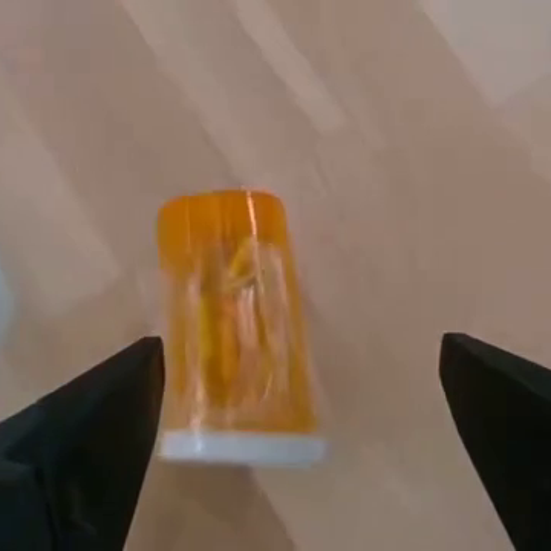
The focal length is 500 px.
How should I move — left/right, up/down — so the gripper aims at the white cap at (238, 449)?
left by 1.6 centimeters; down by 2.5 centimeters

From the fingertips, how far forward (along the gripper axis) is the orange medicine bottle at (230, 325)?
1.8 centimeters

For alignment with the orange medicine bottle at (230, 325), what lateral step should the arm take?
left by 1.8 centimeters

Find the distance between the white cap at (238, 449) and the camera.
12.0 centimeters

